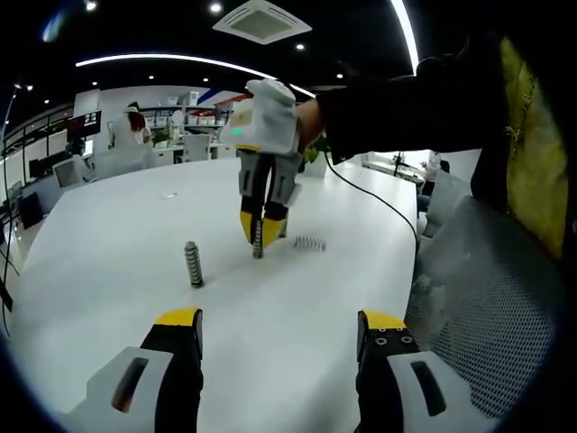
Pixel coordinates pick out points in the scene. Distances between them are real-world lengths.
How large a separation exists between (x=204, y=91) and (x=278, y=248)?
18.899ft

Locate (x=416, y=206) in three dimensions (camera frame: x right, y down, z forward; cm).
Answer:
(58.8, -8.0, 69.8)

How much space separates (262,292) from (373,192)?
2.390ft

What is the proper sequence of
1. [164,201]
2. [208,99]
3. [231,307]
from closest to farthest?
1. [231,307]
2. [164,201]
3. [208,99]

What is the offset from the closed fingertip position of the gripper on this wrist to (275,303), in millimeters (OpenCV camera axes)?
(-13, 30, 84)

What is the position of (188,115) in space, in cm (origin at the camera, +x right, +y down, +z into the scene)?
(-252.7, -289.5, 398.8)

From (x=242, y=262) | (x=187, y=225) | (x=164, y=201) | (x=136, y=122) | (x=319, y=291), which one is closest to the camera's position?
(x=319, y=291)

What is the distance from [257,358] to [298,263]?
0.156 m

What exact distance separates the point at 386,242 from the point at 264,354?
331 mm

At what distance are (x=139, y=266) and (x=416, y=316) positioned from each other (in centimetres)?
40.0

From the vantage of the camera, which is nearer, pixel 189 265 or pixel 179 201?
pixel 189 265

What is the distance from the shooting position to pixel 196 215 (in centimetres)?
37.8

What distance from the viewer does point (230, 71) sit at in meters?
3.740

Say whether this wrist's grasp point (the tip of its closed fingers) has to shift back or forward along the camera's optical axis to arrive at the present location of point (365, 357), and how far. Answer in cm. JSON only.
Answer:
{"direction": "back", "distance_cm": 5.2}

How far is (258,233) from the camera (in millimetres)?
265

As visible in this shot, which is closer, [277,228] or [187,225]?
[277,228]

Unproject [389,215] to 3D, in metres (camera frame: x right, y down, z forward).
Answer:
(0.323, -0.028, 0.522)

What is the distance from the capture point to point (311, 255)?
0.294 m

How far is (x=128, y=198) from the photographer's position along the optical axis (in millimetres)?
426

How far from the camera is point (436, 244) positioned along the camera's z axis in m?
0.270

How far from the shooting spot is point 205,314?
0.171 metres

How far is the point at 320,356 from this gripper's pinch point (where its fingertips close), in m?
0.076

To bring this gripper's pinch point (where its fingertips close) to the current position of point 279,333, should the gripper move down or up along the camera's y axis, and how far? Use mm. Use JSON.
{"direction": "down", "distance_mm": 48}

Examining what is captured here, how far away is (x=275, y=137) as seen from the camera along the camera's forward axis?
0.552 feet

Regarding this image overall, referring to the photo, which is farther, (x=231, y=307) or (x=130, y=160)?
(x=130, y=160)

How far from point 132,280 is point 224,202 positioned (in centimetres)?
31.3

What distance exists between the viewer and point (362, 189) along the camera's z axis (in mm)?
767
